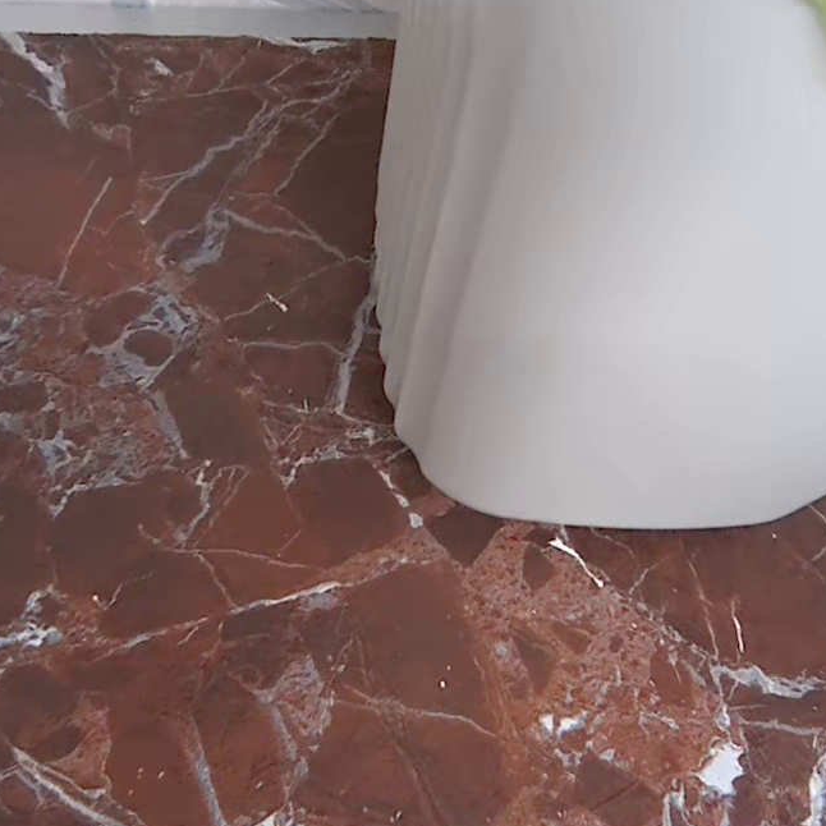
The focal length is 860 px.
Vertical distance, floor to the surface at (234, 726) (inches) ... 0.0
